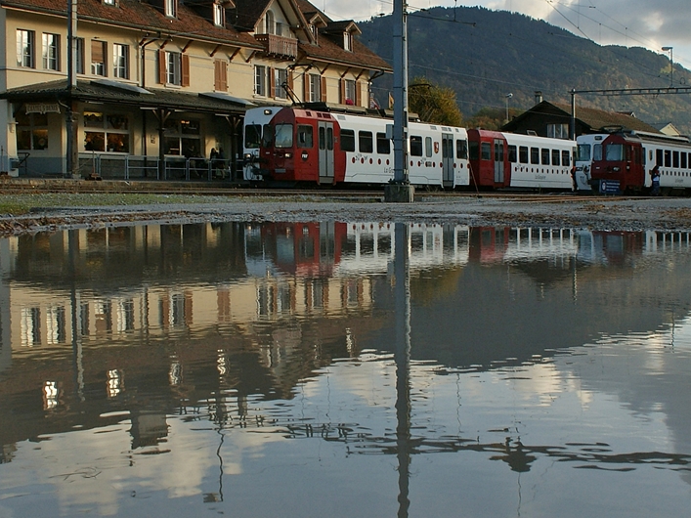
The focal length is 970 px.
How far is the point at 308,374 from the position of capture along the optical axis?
454cm

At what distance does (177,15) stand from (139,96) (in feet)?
27.9

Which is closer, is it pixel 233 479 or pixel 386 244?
pixel 233 479

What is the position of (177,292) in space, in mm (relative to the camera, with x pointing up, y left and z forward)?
(-252, 1260, 7262)

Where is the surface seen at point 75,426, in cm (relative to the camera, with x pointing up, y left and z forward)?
(-62, 100, 360)

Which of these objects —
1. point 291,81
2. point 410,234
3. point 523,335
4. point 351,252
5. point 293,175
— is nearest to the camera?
point 523,335

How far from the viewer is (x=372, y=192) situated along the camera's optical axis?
117 feet

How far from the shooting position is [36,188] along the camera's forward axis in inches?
1078

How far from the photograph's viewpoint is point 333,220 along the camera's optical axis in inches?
686

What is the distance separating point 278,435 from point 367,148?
3672 cm

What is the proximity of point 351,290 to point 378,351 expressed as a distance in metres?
2.48

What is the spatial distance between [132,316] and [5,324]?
0.79m

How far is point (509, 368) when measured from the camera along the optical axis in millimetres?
4695

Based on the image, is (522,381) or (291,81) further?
(291,81)

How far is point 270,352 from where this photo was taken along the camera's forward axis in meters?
5.04

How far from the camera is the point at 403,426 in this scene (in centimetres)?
367

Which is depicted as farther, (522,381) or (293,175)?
(293,175)

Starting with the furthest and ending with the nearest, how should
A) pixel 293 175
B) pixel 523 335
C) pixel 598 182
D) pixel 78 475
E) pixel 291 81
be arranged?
pixel 291 81
pixel 598 182
pixel 293 175
pixel 523 335
pixel 78 475

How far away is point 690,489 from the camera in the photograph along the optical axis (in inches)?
120

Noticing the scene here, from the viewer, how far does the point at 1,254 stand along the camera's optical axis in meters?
9.88

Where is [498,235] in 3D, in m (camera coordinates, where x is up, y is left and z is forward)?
(0.35, -2.19, 14.08)

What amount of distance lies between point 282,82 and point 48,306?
51.1 meters

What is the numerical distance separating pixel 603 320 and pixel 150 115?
41.9 meters
